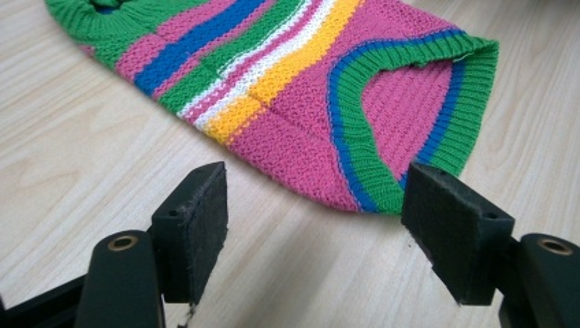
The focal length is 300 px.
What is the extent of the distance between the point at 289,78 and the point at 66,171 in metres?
0.119

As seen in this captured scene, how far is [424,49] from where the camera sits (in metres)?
0.189

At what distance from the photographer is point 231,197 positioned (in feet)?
0.467

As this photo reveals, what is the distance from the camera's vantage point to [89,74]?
16.2 cm

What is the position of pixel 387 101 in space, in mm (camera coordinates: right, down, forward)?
(58, -37, 176)

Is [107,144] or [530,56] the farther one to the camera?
[530,56]

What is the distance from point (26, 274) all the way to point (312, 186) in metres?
0.122

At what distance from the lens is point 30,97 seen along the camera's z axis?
0.151 metres

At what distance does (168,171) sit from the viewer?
5.67 inches

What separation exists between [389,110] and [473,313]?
0.110 meters

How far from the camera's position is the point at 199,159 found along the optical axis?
0.488 ft

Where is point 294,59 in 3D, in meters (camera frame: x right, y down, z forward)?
(0.003, -0.061, 0.172)

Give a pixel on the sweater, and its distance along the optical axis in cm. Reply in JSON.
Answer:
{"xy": [301, 103], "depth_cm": 15.9}

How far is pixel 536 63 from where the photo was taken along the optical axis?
21.7cm

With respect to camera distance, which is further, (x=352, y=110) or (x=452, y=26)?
(x=452, y=26)

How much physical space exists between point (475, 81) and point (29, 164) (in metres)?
0.245

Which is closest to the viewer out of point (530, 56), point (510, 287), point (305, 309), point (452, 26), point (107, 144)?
point (510, 287)

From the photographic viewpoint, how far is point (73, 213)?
0.424ft
